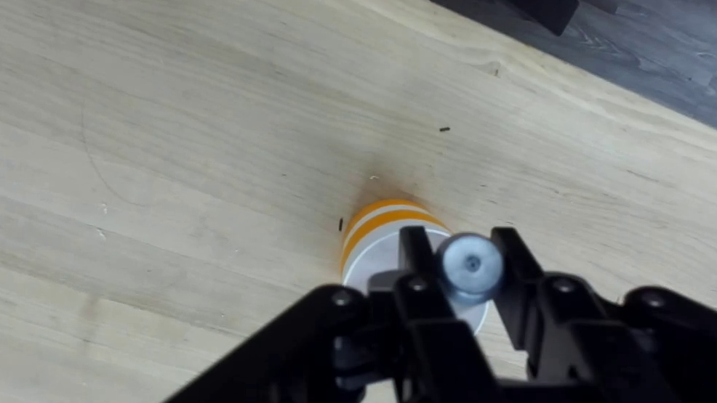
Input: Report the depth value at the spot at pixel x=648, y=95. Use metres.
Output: That's 1.25 metres.
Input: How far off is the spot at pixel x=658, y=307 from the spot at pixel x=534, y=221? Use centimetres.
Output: Looks like 23 centimetres.
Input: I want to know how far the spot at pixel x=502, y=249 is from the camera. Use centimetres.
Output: The camera is 15 centimetres from the spot at pixel x=502, y=249.
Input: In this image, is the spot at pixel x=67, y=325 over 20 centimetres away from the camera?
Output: yes
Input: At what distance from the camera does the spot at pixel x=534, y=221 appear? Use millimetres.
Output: 342 millimetres from the camera.
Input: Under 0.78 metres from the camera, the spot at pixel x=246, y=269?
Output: yes
